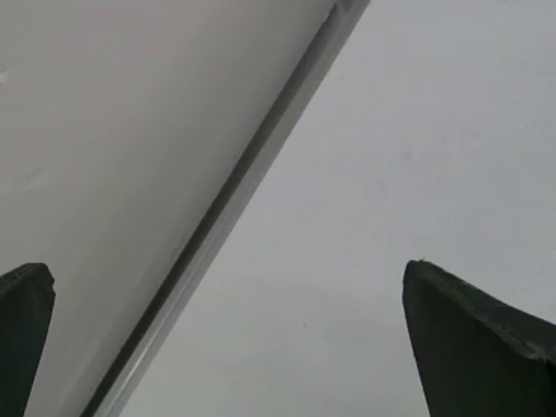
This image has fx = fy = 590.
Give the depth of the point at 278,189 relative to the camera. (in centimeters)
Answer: The point at 278,189 sits about 42.4 centimeters away.
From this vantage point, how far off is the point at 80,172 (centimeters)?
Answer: I'd estimate 41.2 centimeters.
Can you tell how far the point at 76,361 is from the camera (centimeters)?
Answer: About 42.5 centimeters.
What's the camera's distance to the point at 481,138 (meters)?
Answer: It's roughly 0.384 meters from the lens.
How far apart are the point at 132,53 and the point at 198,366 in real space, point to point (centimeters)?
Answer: Just about 23.9 centimeters.
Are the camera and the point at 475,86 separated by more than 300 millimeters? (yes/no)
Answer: Yes.
